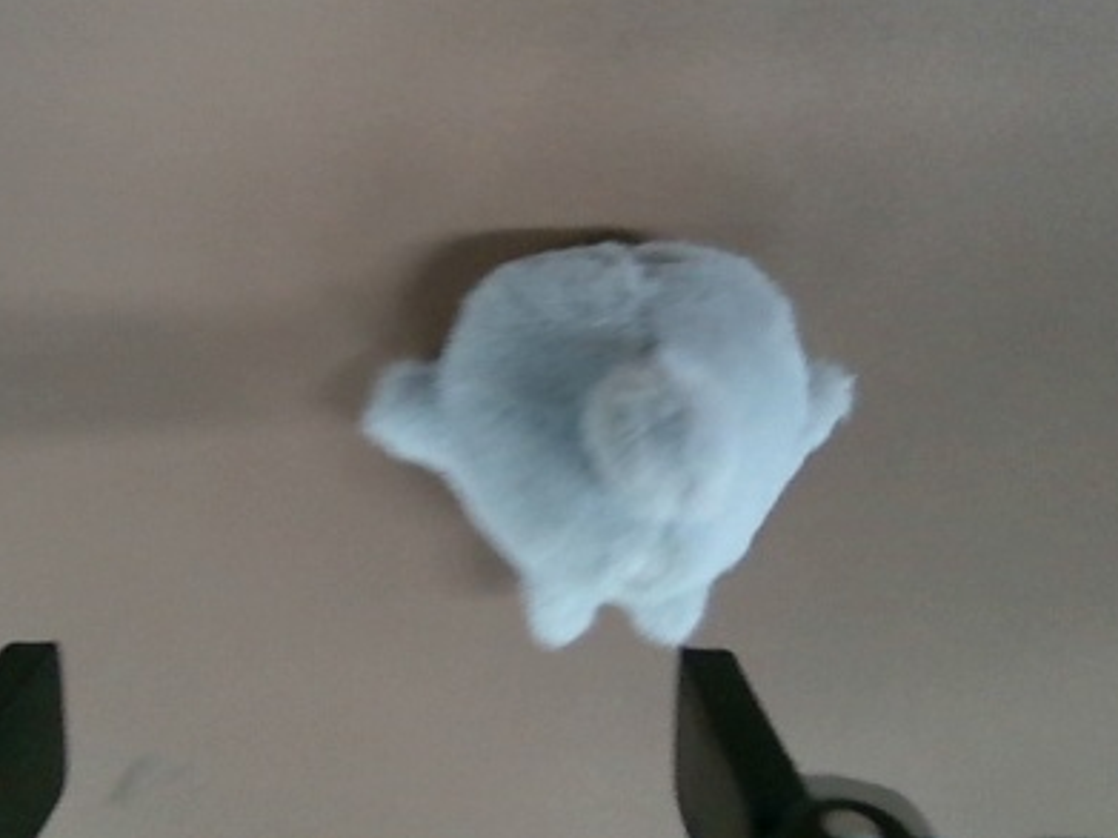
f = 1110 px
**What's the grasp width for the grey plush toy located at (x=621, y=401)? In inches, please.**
3.6 in

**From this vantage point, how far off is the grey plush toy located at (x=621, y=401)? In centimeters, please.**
23.4 cm

